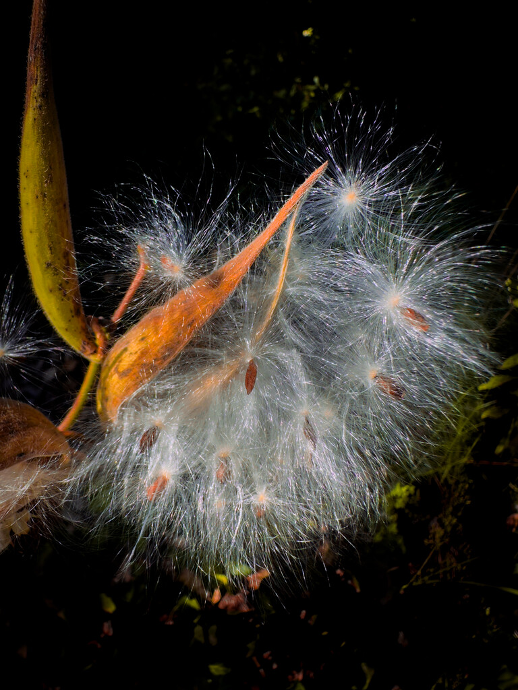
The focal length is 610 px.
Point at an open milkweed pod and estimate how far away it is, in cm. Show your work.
Pixel: (180, 320)
Edges: (97, 407), (325, 163)
Apparent size = √((325 - 97)² + (407 - 163)²) = 334 px
True size ≈ 8.7 cm
Depth = focal length × true size / apparent size = 610 × 8.7 / 334 = 15.9 cm
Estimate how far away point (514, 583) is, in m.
0.202
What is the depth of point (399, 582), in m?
0.203
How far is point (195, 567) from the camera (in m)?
0.187
